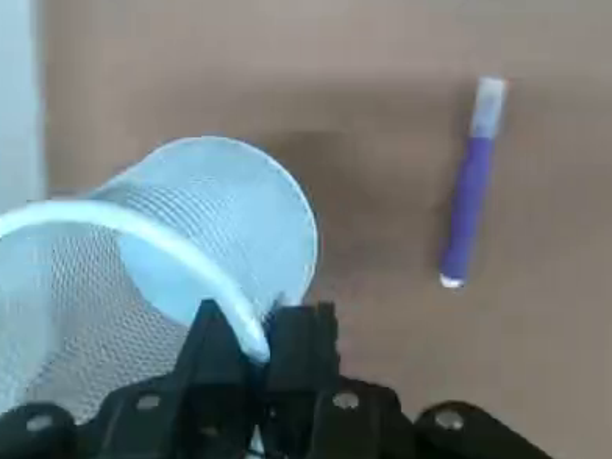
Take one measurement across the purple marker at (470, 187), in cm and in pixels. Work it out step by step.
Actual span ≈ 13.2 cm
Opposite edges: (449, 288), (493, 79)
Span in the image = √((493 - 449)² + (288 - 79)²) = 214 px
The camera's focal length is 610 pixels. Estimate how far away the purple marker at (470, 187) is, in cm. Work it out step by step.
Depth = focal length · actual span / span in the image = 610 · 13.2 / 214 = 37.6 cm
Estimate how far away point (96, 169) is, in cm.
38.1
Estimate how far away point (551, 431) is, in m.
0.40
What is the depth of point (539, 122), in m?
0.36
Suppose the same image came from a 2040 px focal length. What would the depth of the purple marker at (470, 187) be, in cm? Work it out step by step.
Depth = focal length · actual span / span in the image = 2040 · 13.2 / 214 = 125.8 cm
